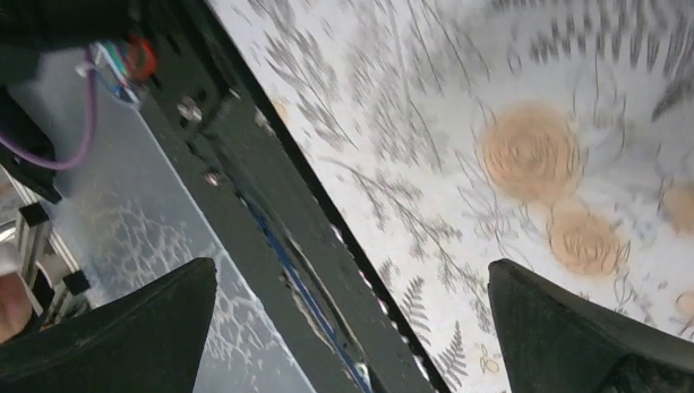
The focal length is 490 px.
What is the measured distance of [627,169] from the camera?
0.17 m

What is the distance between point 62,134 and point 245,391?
0.31 m

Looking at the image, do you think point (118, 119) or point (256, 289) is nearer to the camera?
point (256, 289)

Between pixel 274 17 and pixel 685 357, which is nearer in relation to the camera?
pixel 685 357

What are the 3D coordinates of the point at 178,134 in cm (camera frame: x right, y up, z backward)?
(-11.5, 4.2, -33.6)

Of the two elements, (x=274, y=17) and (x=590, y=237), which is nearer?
(x=590, y=237)

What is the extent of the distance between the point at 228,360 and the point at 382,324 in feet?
0.73

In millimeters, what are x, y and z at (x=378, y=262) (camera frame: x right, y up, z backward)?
(18, -36, -269)

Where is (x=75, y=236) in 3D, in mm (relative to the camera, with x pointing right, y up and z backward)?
(-333, -49, -601)

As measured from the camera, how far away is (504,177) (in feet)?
0.65

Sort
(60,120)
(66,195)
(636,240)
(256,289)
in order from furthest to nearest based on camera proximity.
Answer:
(66,195) → (60,120) → (256,289) → (636,240)

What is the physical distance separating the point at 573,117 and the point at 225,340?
1.183 feet

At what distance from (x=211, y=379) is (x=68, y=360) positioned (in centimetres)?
47.2

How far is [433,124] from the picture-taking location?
0.694 feet

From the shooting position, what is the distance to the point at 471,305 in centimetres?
23.8

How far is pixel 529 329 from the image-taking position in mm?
114

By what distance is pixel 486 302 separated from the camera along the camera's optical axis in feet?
0.76

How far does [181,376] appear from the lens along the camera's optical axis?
12.0 centimetres

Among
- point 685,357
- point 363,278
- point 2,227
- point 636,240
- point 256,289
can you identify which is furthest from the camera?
point 2,227

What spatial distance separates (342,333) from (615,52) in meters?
0.23

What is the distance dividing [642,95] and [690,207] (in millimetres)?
41

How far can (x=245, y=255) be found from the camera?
0.35 meters

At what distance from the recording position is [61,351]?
0.08m
